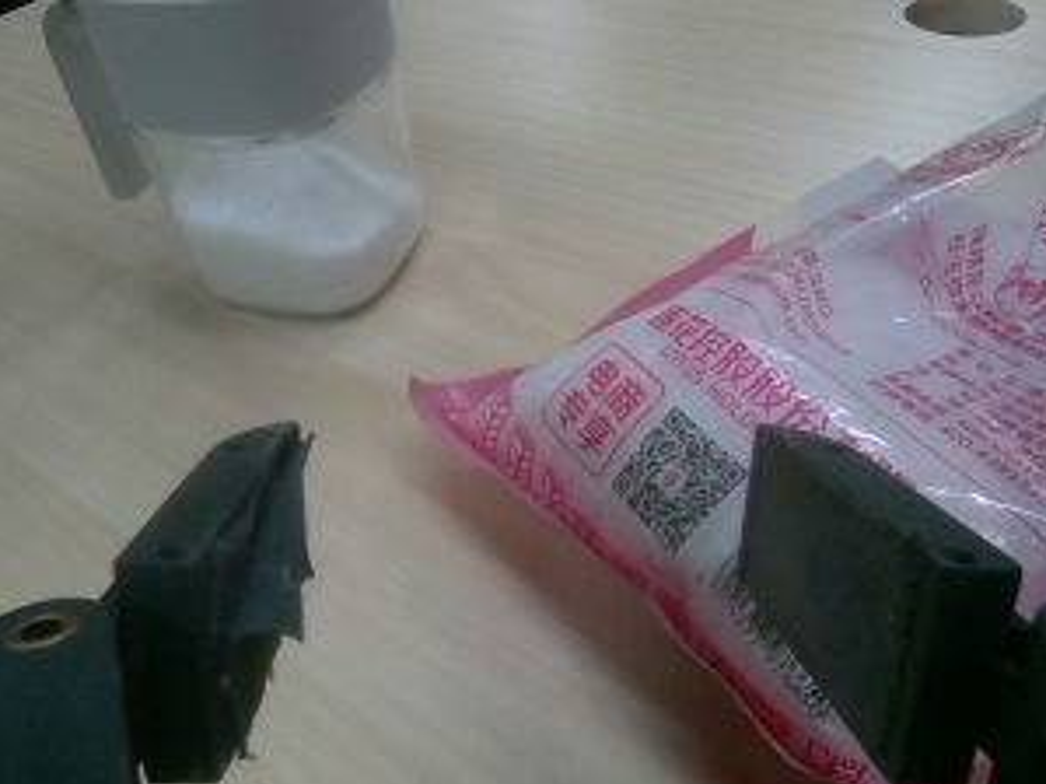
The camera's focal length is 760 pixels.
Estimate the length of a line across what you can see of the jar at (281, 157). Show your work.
Actual size ≈ 11.2 cm
Endpoints: (96, 157), (411, 157)
Apparent size = 411 - 96 = 315 px
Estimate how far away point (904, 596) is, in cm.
6.9
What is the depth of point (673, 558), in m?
0.142
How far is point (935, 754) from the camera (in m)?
0.069
